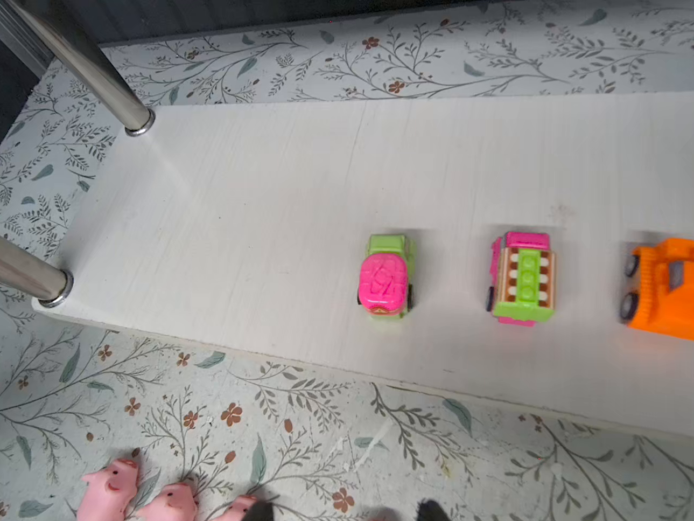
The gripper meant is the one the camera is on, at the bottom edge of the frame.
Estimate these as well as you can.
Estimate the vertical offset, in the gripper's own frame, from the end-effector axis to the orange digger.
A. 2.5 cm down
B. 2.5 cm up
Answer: B.
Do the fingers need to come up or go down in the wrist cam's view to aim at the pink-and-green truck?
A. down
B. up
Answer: B.
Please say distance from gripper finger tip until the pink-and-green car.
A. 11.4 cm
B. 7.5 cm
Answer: A.
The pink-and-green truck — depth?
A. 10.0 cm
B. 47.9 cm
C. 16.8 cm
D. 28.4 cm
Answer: C.
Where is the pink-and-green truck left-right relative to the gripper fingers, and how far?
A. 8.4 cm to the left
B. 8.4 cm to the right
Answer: B.
